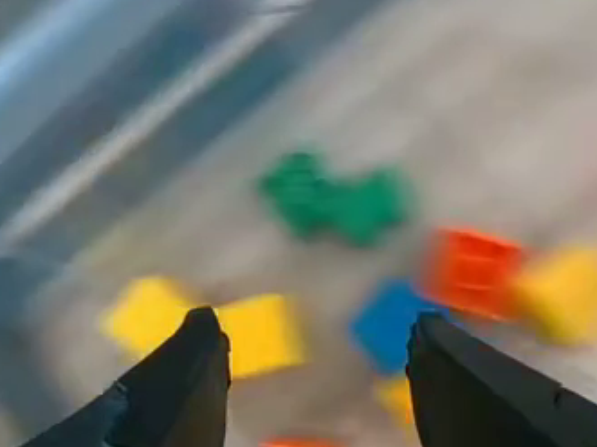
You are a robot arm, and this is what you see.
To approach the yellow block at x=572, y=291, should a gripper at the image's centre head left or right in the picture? right
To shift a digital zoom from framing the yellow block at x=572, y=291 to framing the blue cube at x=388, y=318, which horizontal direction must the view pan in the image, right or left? left
